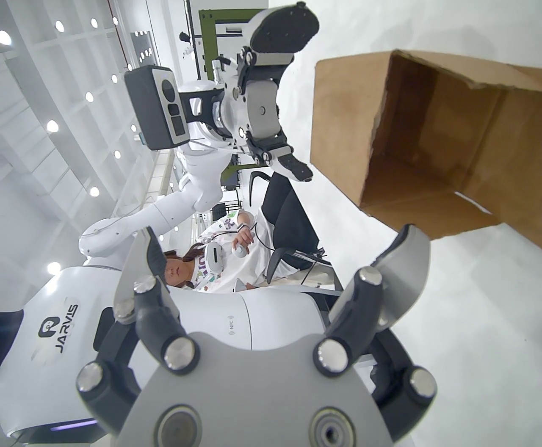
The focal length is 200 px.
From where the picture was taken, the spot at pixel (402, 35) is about 15 cm away.
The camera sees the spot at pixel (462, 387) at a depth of 14 cm.
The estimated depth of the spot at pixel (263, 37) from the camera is 14 cm.
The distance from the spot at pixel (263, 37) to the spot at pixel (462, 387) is 32 cm.
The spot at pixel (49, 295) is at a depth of 33 cm.
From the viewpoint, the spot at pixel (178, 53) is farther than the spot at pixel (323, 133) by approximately 533 cm.
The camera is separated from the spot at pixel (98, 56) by 483 cm.
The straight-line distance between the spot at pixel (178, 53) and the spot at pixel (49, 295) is 727 cm.
